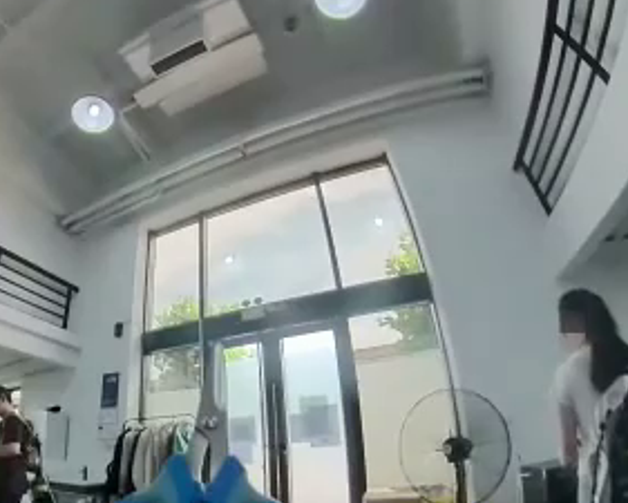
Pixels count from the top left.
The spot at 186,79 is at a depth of 3.96 m.
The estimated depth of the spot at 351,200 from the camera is 4.65 m.
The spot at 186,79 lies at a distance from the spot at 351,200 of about 2.54 m.
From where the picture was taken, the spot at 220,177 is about 4.84 m away.
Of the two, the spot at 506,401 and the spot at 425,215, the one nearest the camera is the spot at 506,401.
